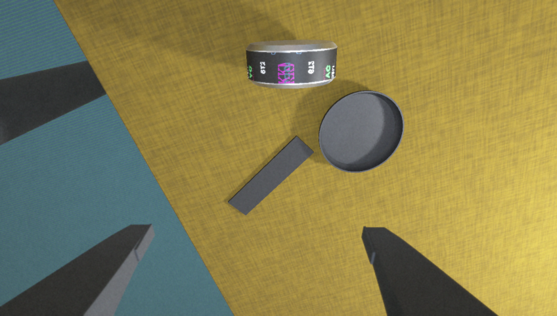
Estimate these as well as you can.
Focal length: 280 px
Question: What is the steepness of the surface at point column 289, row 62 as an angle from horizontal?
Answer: 9 deg

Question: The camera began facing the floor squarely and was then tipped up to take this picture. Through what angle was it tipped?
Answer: 26 deg

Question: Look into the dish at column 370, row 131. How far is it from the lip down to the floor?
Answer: 1.2 centimetres

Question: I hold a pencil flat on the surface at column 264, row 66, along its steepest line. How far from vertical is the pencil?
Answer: 50 deg

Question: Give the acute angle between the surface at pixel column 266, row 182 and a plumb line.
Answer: 90 deg

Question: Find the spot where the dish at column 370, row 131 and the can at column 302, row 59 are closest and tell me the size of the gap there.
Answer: 3.8 centimetres

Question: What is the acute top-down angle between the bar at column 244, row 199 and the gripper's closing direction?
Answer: 46 deg

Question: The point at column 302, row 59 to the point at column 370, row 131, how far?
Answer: 16.1 centimetres

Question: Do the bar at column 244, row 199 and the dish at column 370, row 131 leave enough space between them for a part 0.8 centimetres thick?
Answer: yes

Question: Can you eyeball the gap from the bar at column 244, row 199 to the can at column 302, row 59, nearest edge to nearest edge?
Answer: 7.4 centimetres

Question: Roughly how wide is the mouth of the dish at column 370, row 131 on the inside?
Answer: 10.1 centimetres

